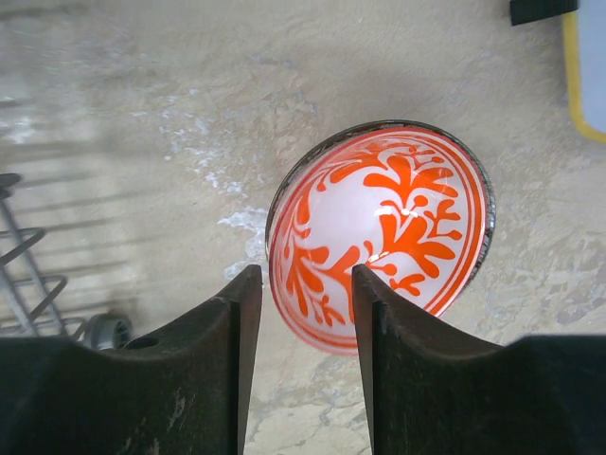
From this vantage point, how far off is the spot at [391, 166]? 0.179 m
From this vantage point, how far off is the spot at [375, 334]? 0.095 m
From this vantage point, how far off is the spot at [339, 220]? 0.186 m
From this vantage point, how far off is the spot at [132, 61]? 0.195 m
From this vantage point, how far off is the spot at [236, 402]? 0.094 m
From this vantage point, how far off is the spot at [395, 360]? 0.074 m
